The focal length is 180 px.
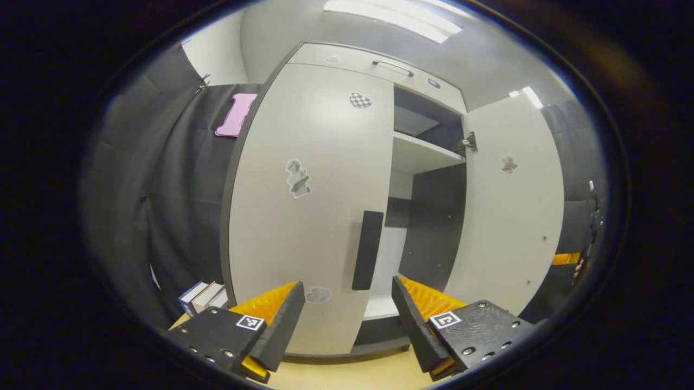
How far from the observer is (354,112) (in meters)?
0.282

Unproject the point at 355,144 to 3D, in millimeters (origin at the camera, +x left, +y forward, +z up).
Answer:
(-17, 281, 103)

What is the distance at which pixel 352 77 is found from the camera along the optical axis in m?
0.287

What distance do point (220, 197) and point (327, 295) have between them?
0.667 m

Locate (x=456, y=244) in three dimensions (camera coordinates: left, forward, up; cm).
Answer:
(-29.4, 37.9, -13.9)

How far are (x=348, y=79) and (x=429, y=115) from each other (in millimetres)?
286

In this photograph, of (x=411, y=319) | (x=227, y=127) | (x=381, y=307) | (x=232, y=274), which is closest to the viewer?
(x=411, y=319)

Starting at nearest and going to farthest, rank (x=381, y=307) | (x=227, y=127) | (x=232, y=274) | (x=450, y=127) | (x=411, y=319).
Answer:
(x=411, y=319), (x=232, y=274), (x=381, y=307), (x=450, y=127), (x=227, y=127)

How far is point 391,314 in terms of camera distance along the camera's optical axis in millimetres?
326

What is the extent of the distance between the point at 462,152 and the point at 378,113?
273mm

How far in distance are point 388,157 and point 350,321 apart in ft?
1.235

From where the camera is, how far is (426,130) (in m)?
0.541

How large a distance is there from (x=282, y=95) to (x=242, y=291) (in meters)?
0.412

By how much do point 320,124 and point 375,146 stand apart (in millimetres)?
105

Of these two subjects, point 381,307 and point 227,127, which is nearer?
point 381,307

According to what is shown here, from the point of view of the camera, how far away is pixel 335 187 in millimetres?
271

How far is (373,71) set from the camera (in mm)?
300

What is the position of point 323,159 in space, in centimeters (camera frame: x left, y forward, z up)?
(3.5, 26.8, 6.9)

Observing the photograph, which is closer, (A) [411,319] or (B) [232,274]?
(A) [411,319]

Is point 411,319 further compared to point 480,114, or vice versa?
point 480,114

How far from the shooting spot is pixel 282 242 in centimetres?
25.0

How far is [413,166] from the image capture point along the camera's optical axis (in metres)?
0.523

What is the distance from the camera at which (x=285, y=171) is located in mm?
254
